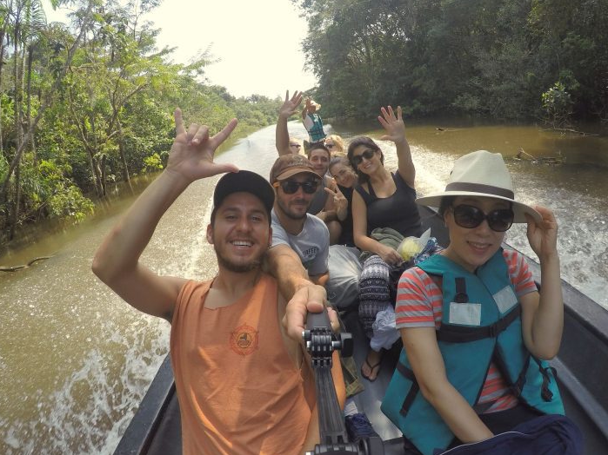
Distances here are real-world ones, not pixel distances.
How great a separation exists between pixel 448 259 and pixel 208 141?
0.91 metres

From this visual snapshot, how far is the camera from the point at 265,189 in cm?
151

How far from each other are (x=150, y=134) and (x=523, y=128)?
40.7 feet

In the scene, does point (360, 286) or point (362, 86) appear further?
point (362, 86)

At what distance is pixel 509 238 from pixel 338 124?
23.2 metres

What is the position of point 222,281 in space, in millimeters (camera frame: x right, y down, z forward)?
(-305, 203, 1516)

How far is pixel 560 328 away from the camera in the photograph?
4.26ft

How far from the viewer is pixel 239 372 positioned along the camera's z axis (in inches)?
52.5

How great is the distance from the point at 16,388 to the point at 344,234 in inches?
119

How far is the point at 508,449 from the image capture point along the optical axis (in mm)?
1138

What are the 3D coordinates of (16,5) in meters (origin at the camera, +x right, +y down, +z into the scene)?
(-4.26, -3.30, 6.08)

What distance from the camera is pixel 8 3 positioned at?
5992 millimetres

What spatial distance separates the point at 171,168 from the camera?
126 centimetres

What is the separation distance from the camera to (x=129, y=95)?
10566 mm

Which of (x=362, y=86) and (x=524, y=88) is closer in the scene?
(x=524, y=88)

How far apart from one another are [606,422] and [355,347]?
1.24m

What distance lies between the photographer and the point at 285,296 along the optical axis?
1.35 meters

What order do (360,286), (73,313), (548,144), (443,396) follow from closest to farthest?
1. (443,396)
2. (360,286)
3. (73,313)
4. (548,144)

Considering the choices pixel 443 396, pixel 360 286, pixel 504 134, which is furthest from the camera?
pixel 504 134

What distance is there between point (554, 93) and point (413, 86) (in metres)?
11.2

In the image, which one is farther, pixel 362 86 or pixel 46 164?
pixel 362 86

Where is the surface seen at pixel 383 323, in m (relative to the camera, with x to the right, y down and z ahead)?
(0.41, 0.50, 2.06)

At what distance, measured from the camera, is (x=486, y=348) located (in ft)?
4.25
